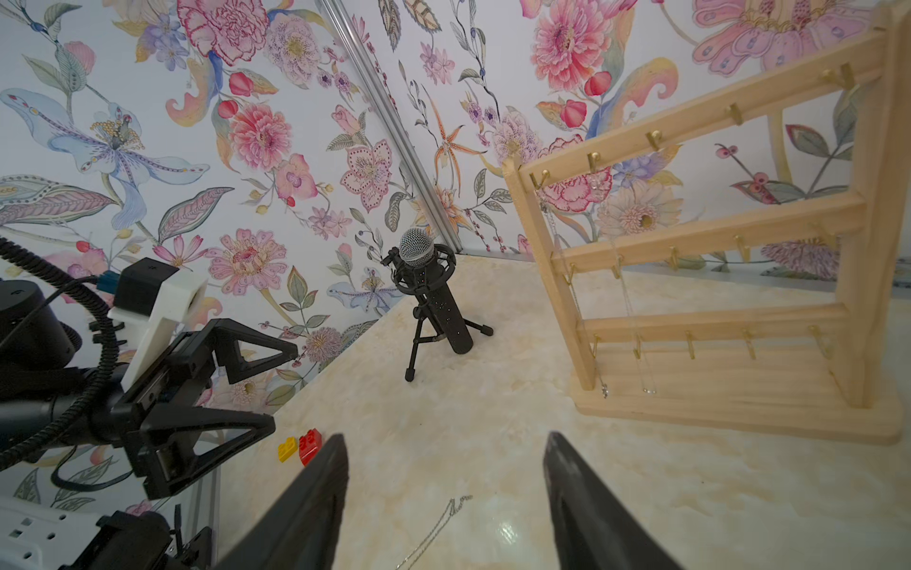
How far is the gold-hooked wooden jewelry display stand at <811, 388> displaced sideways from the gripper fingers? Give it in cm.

31.9 right

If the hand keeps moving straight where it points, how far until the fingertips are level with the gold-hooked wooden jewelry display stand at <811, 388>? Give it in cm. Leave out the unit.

14.7

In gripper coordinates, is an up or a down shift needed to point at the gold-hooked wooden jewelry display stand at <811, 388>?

down

